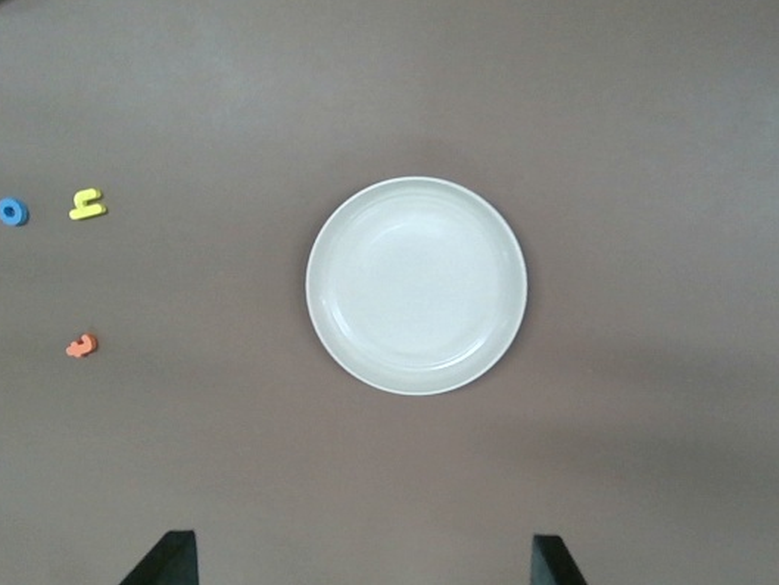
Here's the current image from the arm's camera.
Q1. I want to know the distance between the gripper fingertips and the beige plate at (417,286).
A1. 38.6 cm.

